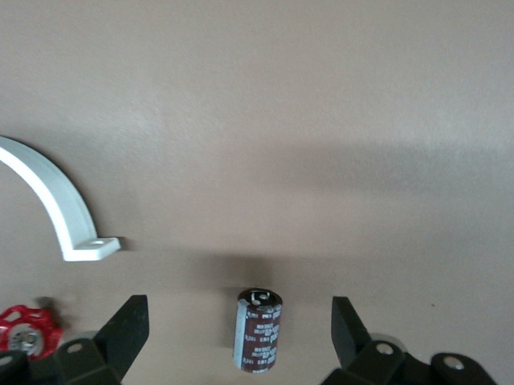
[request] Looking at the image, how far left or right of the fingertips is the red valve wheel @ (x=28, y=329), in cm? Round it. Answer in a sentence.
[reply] The horizontal offset in the image from the tool tip to the red valve wheel @ (x=28, y=329) is 15cm left.
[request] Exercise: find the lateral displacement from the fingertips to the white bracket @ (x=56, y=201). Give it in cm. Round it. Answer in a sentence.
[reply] The arm's lateral step to align the jaws with the white bracket @ (x=56, y=201) is 12cm left.
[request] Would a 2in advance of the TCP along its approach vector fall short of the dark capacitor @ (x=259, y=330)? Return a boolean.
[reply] False
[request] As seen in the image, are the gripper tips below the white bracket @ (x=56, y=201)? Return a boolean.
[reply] True.
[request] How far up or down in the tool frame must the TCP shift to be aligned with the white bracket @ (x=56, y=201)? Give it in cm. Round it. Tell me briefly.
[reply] Move 6cm up.
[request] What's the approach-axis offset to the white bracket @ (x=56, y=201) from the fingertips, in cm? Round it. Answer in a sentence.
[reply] The along-axis distance from the fingertips to the white bracket @ (x=56, y=201) works out to 3cm.
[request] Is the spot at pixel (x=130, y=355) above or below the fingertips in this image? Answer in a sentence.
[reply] In the image, the spot at pixel (x=130, y=355) is below the fingertips.
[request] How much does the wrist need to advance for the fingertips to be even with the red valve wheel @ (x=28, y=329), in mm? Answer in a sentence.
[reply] In the pointing direction, the distance still to close between the jaws and the red valve wheel @ (x=28, y=329) is 42mm.
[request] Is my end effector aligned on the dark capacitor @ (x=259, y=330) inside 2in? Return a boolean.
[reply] True
